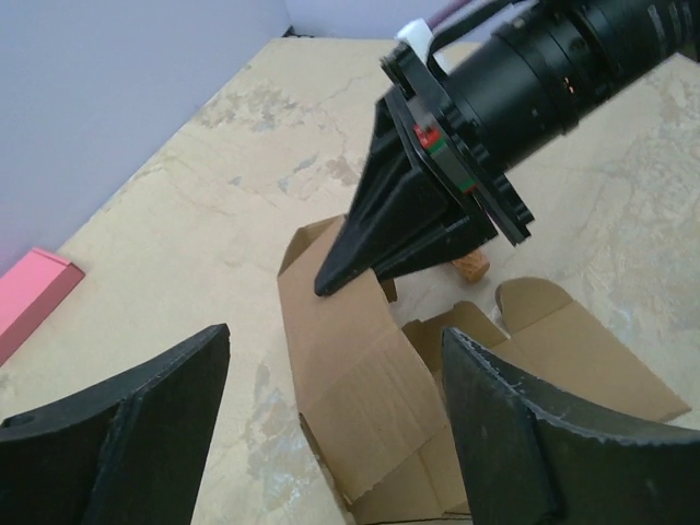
the cardboard at pixel (368, 388) left-right offset (inches; count right as positive) = +0.5
